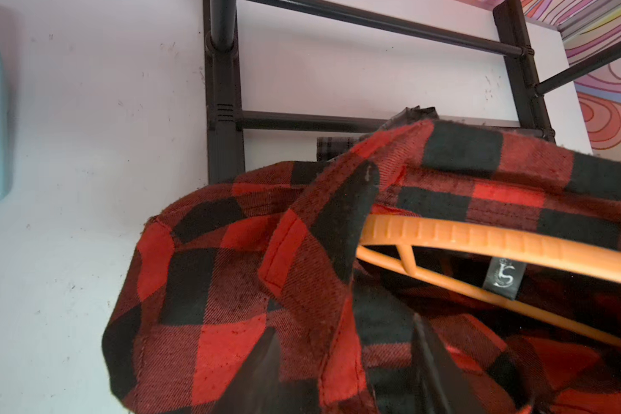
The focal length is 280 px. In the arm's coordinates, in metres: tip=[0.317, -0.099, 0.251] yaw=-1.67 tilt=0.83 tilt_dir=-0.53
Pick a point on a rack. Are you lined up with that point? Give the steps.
Rack: at (229, 119)
Where the gripper would land if it went straight down: (243, 291)
Offset right in the picture: about -0.030 m
Offset up in the picture: about 0.164 m
Picture right, in the arm's axes = (cos(yaw), sin(yaw)) = (cos(-1.67), sin(-1.67)) = (-0.099, -0.995)
Picture up, in the arm's axes = (-sin(yaw), cos(yaw)) = (0.995, -0.099)
Move = offset right * picture right + offset up * picture up = -0.030 * (-0.099, -0.995) + 0.164 * (0.995, -0.099) = (0.166, 0.014) m
Target = tip + move = (0.317, -0.099) + (0.166, 0.014) = (0.483, -0.085) m
Length of the move = sqrt(0.166^2 + 0.014^2) = 0.167 m
Lined up (within 0.02 m)? 0.167 >= 0.02, so no
